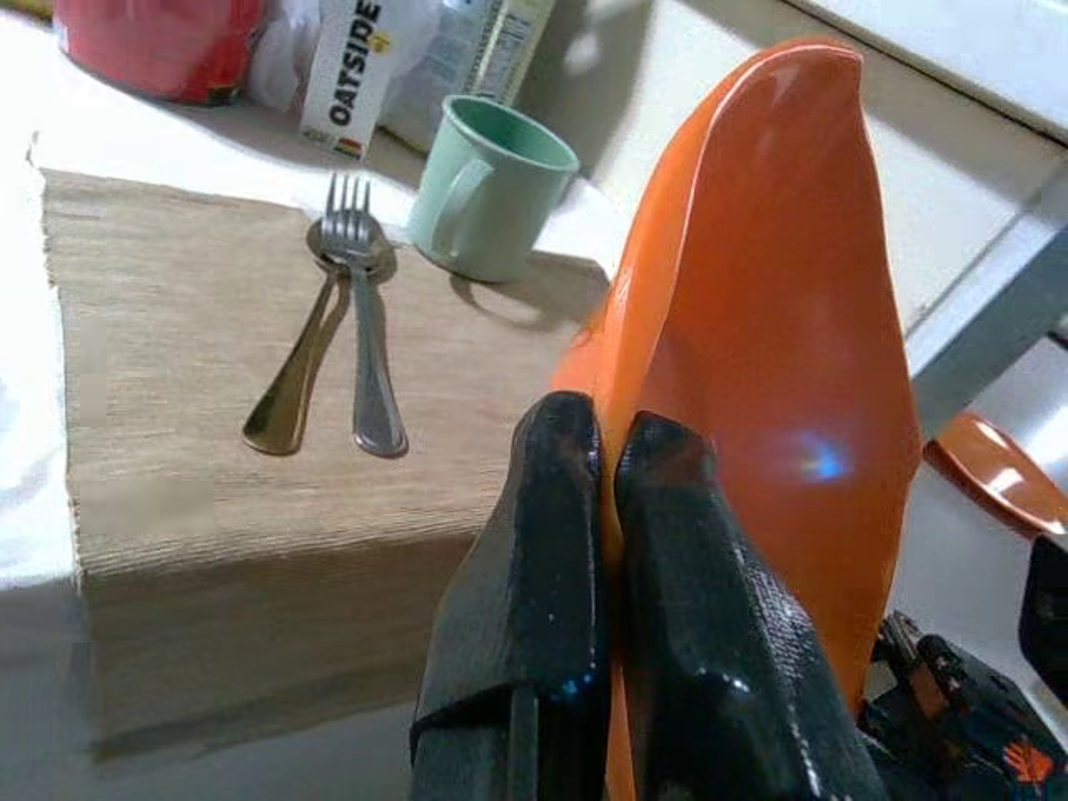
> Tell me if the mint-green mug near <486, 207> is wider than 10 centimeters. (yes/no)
no
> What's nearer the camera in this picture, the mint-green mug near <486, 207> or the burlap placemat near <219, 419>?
burlap placemat
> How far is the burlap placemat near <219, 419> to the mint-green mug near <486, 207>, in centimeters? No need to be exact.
19
